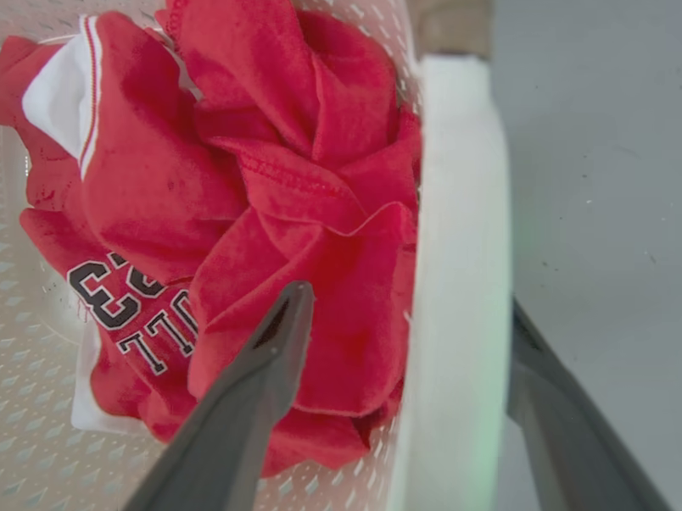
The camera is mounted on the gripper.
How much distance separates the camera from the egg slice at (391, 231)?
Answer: This photo doesn't show any egg slice.
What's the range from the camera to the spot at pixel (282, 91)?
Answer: 17.3 centimeters
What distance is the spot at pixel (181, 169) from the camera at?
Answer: 18.9 centimeters
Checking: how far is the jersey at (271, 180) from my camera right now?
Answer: 17.6 centimeters
